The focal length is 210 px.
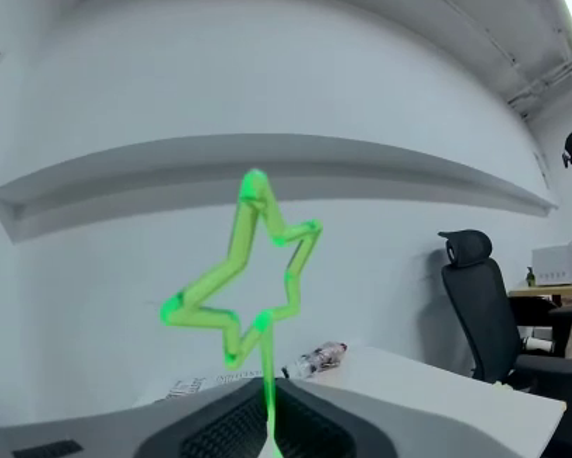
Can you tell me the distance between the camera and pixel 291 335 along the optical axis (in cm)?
63.7

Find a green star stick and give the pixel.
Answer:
(246,271)

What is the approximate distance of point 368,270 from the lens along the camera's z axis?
79.9cm

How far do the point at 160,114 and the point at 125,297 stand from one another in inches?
22.97

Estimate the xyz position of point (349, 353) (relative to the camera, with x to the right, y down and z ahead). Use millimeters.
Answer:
(232, 426, 649)

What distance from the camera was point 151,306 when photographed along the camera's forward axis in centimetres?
54.5

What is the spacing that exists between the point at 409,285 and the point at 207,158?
94.8 centimetres

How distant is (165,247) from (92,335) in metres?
0.38

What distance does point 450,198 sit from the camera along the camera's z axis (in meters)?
1.13

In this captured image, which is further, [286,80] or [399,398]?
[286,80]

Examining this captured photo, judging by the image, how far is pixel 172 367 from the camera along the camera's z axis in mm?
499

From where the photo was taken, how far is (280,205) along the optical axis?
30.57 inches

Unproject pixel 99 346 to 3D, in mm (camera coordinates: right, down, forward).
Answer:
(-591, 341, 452)

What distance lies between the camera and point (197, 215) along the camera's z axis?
0.68 meters

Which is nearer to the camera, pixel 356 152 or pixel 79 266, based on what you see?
pixel 79 266

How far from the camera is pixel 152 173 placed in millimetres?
685

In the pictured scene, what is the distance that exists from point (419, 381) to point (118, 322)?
85.7cm

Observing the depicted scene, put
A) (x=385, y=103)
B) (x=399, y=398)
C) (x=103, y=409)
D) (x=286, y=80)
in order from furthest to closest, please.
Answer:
(x=385, y=103), (x=286, y=80), (x=103, y=409), (x=399, y=398)
